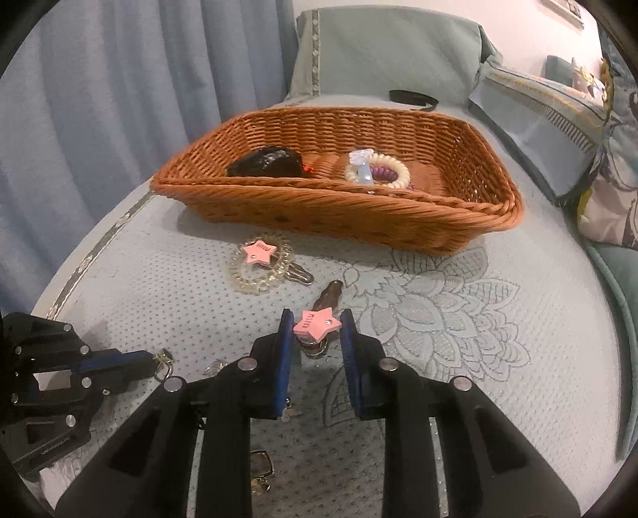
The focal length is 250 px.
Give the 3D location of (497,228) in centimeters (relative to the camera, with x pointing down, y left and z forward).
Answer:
(-1.5, -9.2, 10.1)

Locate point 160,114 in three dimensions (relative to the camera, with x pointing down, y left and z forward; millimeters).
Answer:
(-361, 393, 439)

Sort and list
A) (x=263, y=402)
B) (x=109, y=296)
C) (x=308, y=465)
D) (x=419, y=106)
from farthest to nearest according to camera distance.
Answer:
(x=419, y=106), (x=109, y=296), (x=308, y=465), (x=263, y=402)

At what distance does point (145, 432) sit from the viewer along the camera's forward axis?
0.04 m

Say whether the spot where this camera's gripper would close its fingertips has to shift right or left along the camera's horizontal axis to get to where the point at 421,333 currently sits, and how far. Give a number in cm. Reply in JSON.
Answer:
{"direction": "right", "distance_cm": 5.8}

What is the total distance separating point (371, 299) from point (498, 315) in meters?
0.09

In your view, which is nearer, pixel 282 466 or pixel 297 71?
pixel 282 466

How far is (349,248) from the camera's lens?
17.9 centimetres

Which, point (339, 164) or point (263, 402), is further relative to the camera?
point (339, 164)

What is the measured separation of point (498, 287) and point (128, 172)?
65.0 centimetres

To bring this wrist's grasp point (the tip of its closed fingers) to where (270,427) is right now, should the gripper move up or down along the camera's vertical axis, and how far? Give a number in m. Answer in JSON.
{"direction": "down", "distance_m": 0.047}

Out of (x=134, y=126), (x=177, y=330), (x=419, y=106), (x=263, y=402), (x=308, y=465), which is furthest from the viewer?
(x=419, y=106)

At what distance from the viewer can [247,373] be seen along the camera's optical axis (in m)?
0.07

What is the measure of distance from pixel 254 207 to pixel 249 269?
0.146ft

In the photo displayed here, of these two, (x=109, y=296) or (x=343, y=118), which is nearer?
(x=109, y=296)

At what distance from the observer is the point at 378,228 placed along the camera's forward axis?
15.3 centimetres

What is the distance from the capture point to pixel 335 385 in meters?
0.11

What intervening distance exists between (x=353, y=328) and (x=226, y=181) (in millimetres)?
118

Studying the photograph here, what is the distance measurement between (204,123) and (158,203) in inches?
18.47

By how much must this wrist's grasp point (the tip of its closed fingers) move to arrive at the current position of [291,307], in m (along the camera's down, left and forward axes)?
(-0.006, 0.018, 0.019)

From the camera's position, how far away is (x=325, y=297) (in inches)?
5.72

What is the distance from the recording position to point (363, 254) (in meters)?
0.17

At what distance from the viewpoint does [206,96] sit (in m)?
0.54

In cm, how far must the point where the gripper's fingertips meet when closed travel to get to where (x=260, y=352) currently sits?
4.8

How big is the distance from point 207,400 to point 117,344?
140mm

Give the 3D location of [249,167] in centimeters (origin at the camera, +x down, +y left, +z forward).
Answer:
(-6.9, 5.2, 17.1)

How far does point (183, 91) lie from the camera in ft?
1.64
